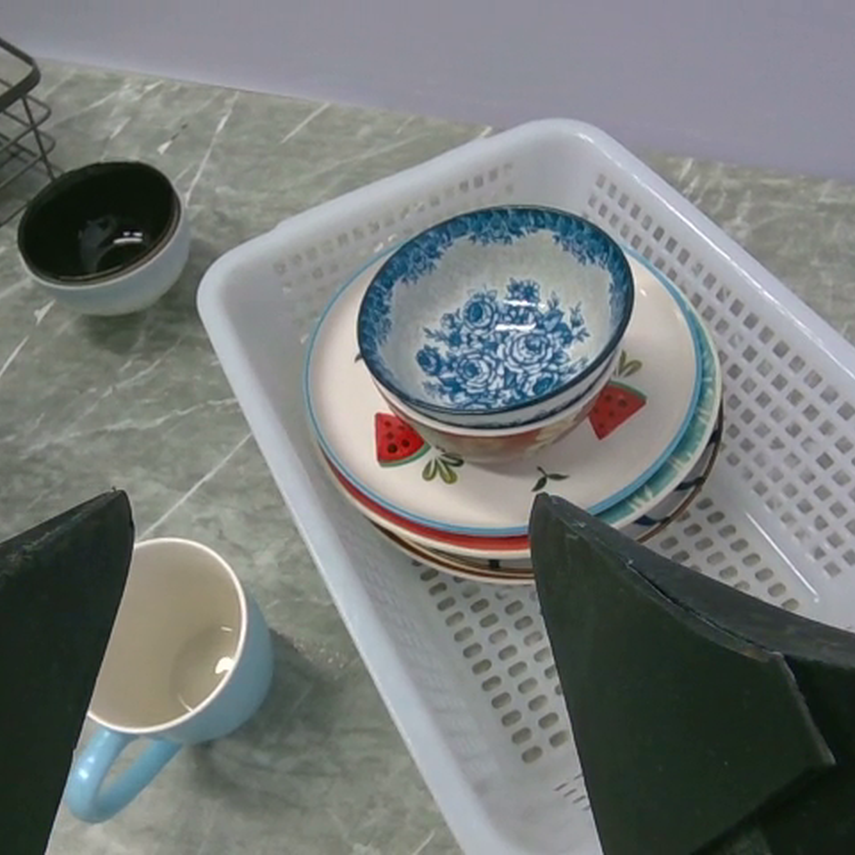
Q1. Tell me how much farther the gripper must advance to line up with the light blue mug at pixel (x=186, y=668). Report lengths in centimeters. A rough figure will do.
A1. 6 cm

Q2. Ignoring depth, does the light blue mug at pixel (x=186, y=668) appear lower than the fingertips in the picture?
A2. yep

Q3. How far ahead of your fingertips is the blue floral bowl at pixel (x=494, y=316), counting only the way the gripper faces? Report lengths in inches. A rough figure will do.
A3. 7 in

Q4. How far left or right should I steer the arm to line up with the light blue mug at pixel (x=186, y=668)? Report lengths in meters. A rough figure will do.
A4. left 0.09 m

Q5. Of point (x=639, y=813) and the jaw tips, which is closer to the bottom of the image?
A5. point (x=639, y=813)

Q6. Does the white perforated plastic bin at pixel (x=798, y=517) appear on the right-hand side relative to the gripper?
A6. yep

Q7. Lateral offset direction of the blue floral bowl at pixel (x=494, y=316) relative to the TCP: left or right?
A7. right

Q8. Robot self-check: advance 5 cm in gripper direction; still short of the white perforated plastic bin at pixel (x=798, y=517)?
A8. yep

